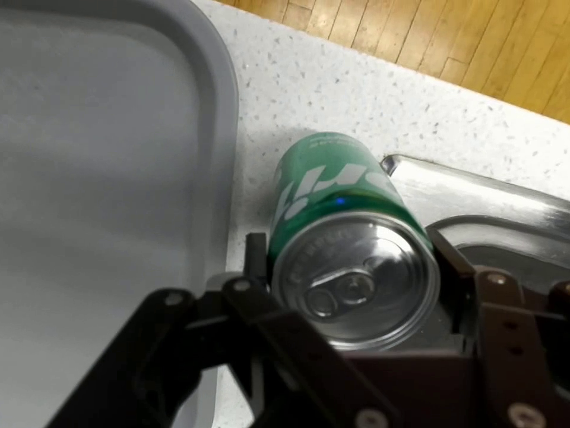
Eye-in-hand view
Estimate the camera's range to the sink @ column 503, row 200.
It's roughly 25.8 cm from the lens.
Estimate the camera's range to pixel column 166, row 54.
It's roughly 21.4 cm from the lens.
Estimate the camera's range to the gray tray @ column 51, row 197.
It's roughly 23.4 cm from the lens.
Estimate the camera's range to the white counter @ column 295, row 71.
It's roughly 22.5 cm from the lens.
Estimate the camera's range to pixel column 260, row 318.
It's roughly 10.0 cm from the lens.
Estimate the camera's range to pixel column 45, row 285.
It's roughly 25.2 cm from the lens.
